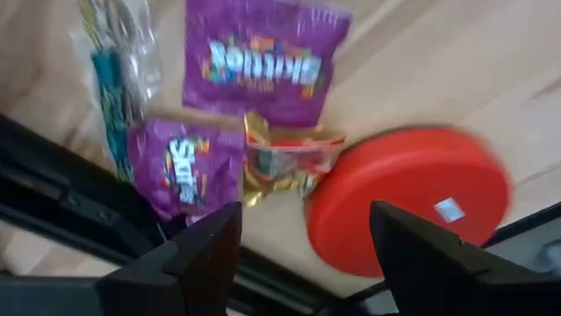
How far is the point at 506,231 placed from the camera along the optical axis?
10.19 inches

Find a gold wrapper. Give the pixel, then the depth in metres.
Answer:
[285, 161], 0.177 metres

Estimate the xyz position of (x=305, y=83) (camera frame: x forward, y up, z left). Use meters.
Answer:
(0.166, 0.041, -0.014)

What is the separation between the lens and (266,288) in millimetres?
285

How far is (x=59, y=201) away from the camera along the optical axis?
19.5 centimetres

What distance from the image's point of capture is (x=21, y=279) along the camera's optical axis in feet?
0.113

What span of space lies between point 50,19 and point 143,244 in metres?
0.152

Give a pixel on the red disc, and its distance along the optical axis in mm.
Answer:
(406, 198), 194 mm

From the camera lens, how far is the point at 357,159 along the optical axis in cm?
18.6

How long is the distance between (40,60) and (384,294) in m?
0.338

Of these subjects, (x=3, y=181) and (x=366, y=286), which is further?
(x=366, y=286)

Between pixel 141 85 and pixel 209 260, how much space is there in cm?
13.1

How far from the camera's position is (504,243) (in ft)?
0.843

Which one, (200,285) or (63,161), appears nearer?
(200,285)

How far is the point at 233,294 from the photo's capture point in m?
0.287

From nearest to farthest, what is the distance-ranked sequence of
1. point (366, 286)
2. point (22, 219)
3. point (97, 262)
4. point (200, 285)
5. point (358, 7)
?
point (200, 285) < point (358, 7) < point (22, 219) < point (97, 262) < point (366, 286)

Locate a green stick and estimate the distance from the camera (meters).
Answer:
[109,86], 0.164 meters

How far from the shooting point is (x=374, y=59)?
0.162m

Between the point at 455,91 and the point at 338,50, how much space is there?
0.077 m

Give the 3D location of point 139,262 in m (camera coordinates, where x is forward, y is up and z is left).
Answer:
(0.062, -0.022, 0.029)
